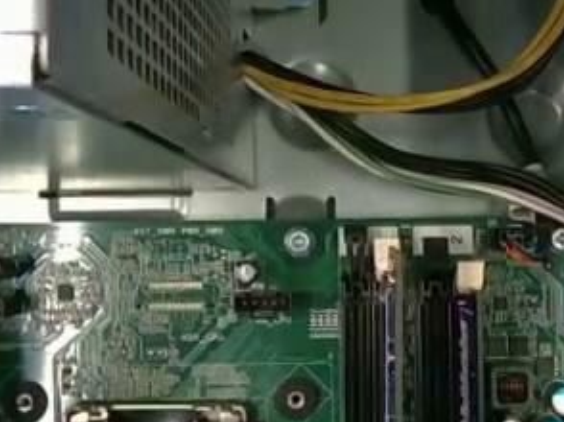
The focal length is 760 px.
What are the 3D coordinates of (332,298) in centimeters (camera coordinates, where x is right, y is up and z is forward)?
(1.4, -2.4, 20.9)

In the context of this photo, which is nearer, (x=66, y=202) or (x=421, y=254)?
(x=421, y=254)

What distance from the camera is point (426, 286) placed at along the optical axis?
0.651ft

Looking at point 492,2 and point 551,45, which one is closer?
point 551,45

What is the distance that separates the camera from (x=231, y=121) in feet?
0.604

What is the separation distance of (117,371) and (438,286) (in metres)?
0.091

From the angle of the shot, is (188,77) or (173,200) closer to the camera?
(188,77)

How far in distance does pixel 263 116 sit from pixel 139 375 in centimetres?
8.1

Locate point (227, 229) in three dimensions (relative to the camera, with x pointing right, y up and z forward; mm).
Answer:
(-15, -5, 213)

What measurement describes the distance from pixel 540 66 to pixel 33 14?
0.448 ft

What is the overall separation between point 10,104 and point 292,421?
0.147 meters

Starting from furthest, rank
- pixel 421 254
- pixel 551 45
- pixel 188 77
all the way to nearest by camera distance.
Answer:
pixel 421 254, pixel 551 45, pixel 188 77

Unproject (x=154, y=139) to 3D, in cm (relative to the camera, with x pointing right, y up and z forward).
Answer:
(-1.9, 1.1, 11.4)

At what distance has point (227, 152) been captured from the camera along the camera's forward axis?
176mm

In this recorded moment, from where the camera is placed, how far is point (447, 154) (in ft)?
0.701

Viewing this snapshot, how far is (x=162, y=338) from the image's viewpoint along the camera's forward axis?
21.3 cm

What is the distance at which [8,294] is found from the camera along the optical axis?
0.217 meters

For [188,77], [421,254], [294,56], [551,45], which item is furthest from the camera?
[294,56]

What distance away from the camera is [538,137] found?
8.40 inches

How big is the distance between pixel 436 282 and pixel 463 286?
0.011 m

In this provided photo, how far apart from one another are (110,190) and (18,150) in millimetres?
97

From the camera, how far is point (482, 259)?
0.204 m

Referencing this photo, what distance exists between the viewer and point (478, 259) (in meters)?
0.204
